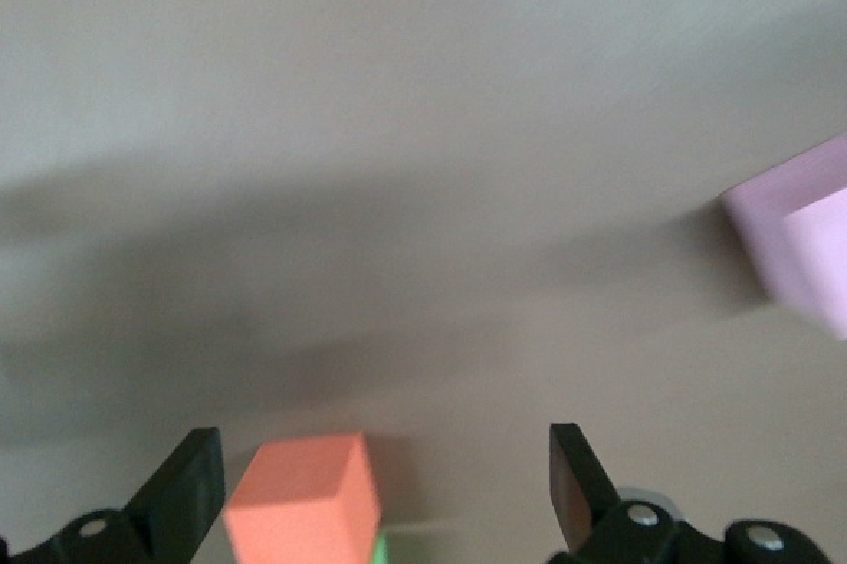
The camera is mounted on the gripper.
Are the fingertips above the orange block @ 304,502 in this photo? yes
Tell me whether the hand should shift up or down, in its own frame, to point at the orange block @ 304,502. down
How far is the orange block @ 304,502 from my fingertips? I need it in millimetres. 141 millimetres
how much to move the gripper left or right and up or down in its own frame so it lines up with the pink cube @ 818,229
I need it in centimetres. 17.1 centimetres right; 5.3 centimetres up
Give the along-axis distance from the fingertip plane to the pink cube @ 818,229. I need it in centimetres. 6.4 centimetres
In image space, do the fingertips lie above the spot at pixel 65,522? yes
